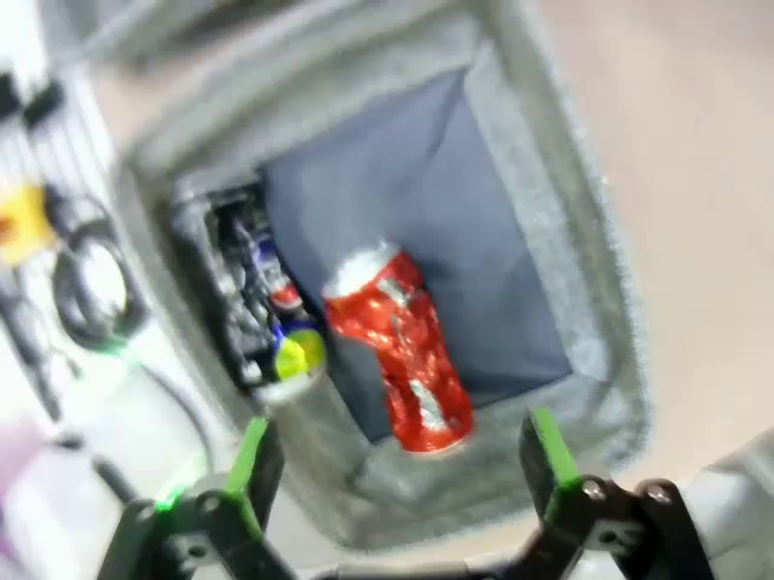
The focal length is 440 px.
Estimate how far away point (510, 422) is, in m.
0.285
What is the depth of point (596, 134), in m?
0.246
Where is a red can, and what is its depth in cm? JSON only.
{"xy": [399, 351], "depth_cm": 24.2}
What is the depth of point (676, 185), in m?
0.250
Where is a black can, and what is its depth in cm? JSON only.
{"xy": [260, 314], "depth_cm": 23.8}
